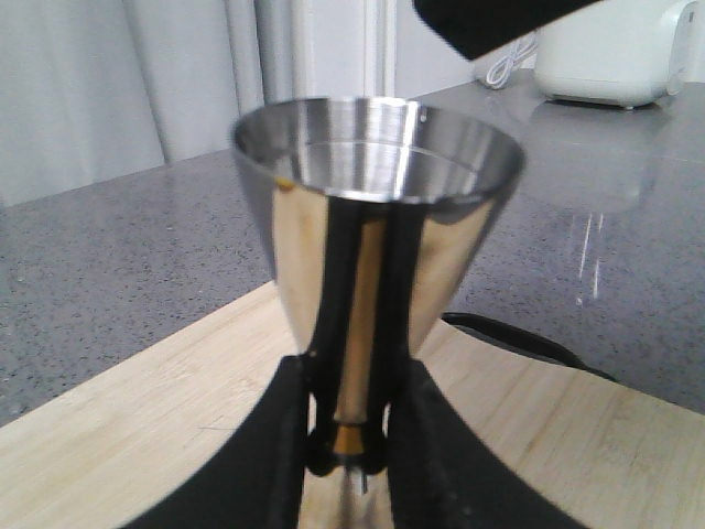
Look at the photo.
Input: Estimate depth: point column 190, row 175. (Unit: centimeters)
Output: 58.0 cm.
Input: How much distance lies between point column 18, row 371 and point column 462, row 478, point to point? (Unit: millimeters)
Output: 286 mm.
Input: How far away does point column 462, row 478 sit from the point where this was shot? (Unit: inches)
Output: 2.8 in.
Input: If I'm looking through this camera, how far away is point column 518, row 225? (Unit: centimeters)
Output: 44.8 cm.
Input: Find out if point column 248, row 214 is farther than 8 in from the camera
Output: Yes.
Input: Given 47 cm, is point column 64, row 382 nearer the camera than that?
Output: Yes.
